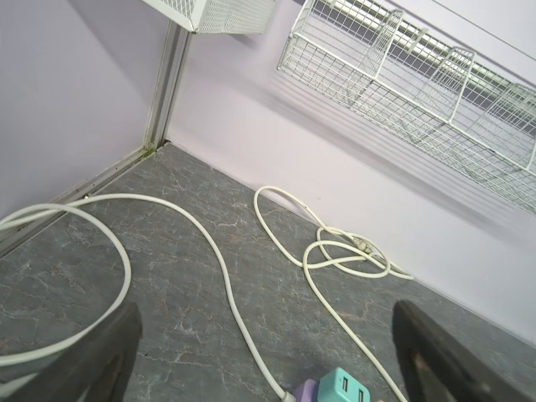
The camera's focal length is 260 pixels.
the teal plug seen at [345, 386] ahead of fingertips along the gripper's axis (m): 0.077
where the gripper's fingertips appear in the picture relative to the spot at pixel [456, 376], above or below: above
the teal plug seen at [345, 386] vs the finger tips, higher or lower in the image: lower
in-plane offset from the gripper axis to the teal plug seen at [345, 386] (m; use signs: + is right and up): (0.088, -0.210)
